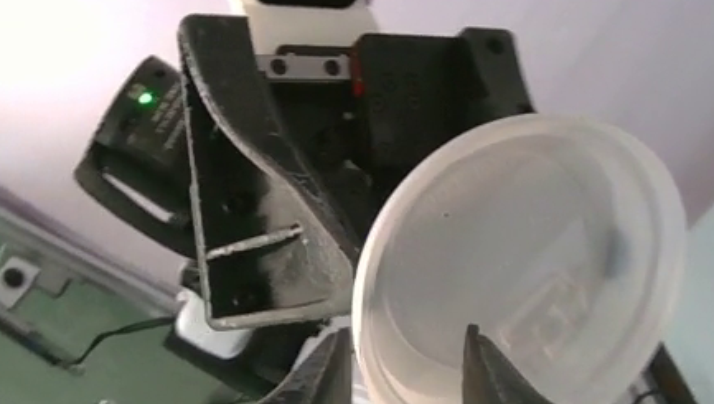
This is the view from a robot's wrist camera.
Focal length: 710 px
> Compute the depth of the point at column 99, row 248 in camera coordinates.
1: 70.2 in 2: 16.2 in 3: 33.7 in
3
> For this image, determine the depth of the point at column 497, row 116.
1: 4.9 in 2: 10.0 in 3: 1.2 in 4: 2.4 in
2
> Does the camera see the point at column 287, row 78 at a greater distance than the point at column 112, row 167?
1: No 2: Yes
1
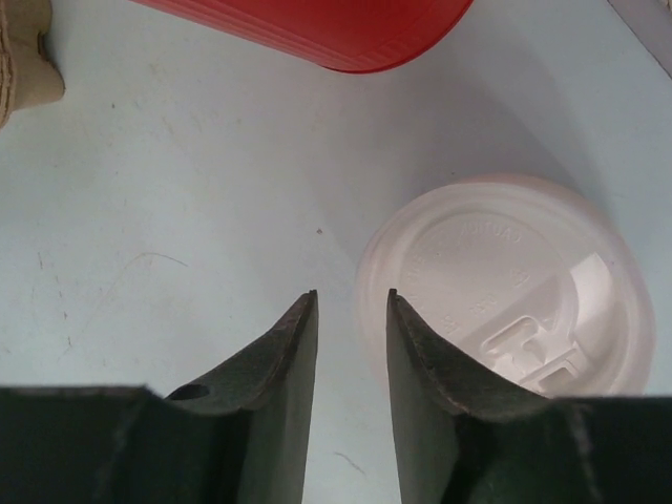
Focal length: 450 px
> Compute the depth of the point at column 176, row 56 in camera coordinates.
1: 9.4 in 2: 2.2 in 3: 4.5 in
1
> For this image, determine the depth of the point at column 539, row 352.
1: 1.8 in 2: 1.0 in 3: 6.1 in 4: 3.4 in
3
> Does the camera see the point at column 497, row 267 at a greater distance than the point at column 109, row 240?
1: Yes 2: No
2
